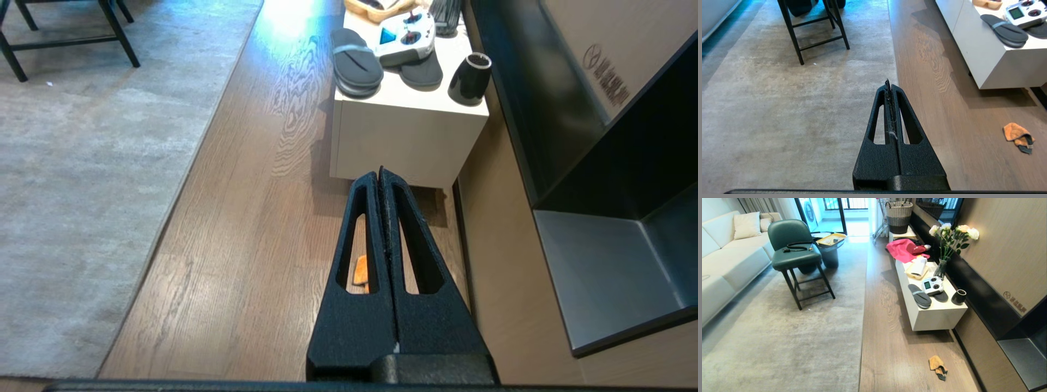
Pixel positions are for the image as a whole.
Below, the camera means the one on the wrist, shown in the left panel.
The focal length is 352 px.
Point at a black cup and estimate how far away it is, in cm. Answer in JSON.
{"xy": [469, 79], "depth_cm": 84.4}
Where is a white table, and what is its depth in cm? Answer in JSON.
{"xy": [409, 138], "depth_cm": 93.8}
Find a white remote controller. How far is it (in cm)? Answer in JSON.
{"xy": [404, 38], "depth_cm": 91.6}
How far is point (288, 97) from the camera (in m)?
1.450
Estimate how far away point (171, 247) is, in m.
1.013
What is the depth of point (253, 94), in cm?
143.7
